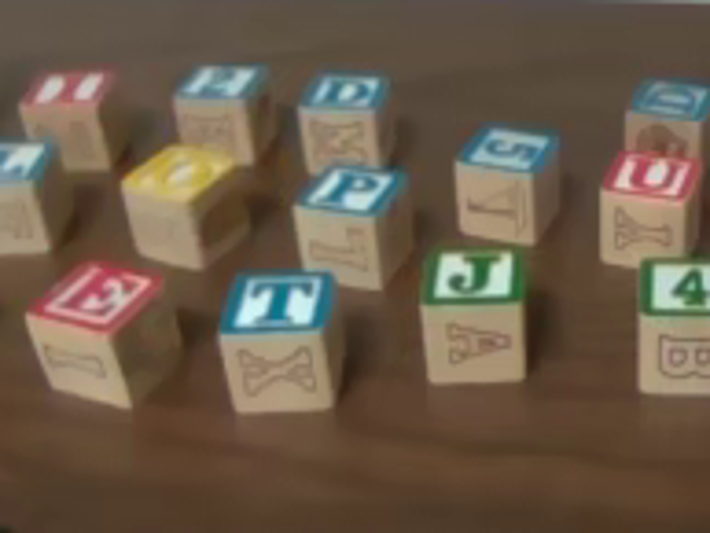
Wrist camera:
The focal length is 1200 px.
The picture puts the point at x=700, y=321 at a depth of 34 cm.
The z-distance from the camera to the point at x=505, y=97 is 52 cm.
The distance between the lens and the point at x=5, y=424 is 38 cm.
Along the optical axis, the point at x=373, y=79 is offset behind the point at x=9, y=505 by 12 cm.
